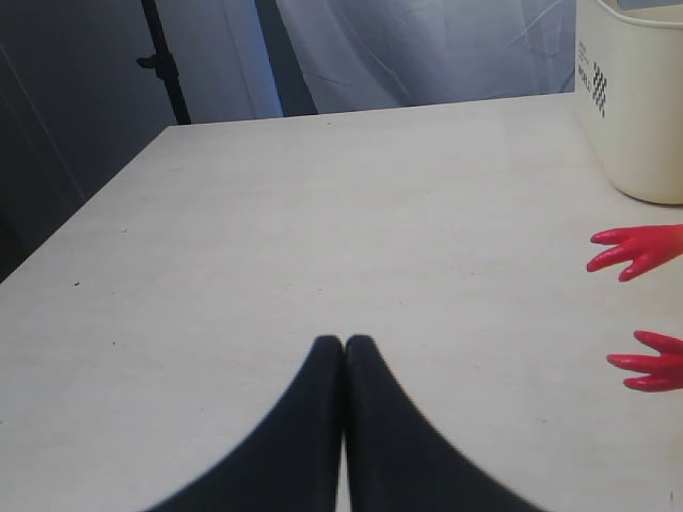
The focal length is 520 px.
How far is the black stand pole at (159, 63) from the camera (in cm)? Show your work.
Real size: about 4.5 cm
Endpoints: (145, 69), (173, 59)
Size in the image = sqrt((173 - 145)^2 + (69 - 59)^2) = 30 px
Distance from the camera = focal length * real size / size in the image = 520 * 4.5 / 30 = 78.0 cm
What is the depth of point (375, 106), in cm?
95.9
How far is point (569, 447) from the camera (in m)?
0.271
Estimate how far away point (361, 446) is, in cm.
7.5
